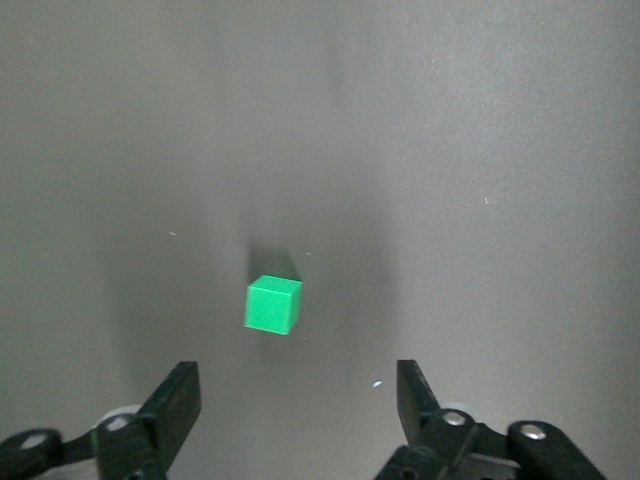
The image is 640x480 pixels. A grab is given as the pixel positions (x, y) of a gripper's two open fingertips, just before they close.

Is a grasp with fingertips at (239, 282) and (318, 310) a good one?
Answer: Yes

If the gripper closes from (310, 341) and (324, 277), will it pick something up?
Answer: No

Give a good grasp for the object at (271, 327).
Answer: [[247, 294], [311, 304]]

